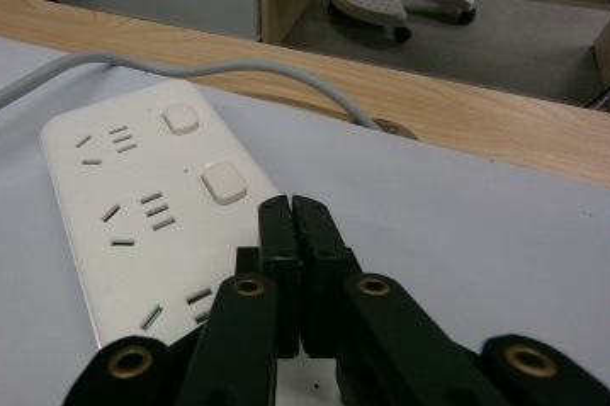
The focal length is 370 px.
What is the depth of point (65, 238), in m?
0.154
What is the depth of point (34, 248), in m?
0.151
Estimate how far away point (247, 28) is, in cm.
132.7
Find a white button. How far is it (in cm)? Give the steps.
Location: (223, 186)
Edge pixels: (211, 191), (238, 173)
Span in the image = sqrt((238 - 211)**2 + (191 - 173)**2) = 32 px
Real span ~ 1.2 cm
Distance from the camera = focal length * real span / span in the image = 370 * 1.2 / 32 = 13.9 cm
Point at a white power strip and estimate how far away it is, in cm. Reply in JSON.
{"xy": [155, 223], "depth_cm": 12.2}
